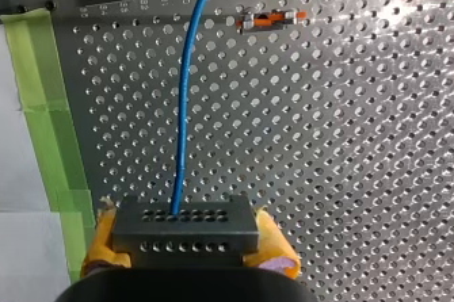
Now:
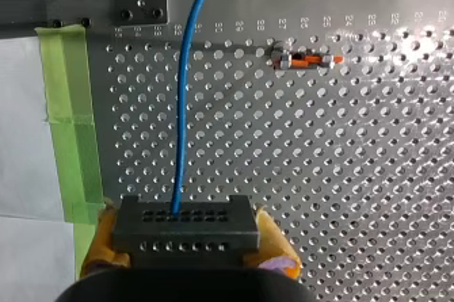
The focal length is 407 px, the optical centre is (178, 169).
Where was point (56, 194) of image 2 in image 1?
[38, 184]
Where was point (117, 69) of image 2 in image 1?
[86, 51]
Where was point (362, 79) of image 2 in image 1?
[335, 39]
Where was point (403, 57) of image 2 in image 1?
[373, 13]
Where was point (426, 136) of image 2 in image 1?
[403, 91]
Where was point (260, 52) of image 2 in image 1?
[231, 20]
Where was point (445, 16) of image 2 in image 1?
out of view
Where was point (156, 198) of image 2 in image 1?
[143, 181]
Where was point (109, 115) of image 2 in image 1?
[83, 99]
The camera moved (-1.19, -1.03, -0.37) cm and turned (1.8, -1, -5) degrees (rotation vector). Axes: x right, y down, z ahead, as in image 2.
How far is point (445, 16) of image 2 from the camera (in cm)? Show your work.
In image 1: out of view, so can't triangulate
Estimated depth ≈ 36.7 cm
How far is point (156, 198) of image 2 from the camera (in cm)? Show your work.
In image 1: (143, 181)
Lens distortion: small
With the camera's turn undone = (143, 181) rotated by (-1.8, 1, 5) degrees = (149, 191)
Parallax in x = 149 - 156 = -7 px, too small to triangulate
Estimated depth ≈ 46.1 cm
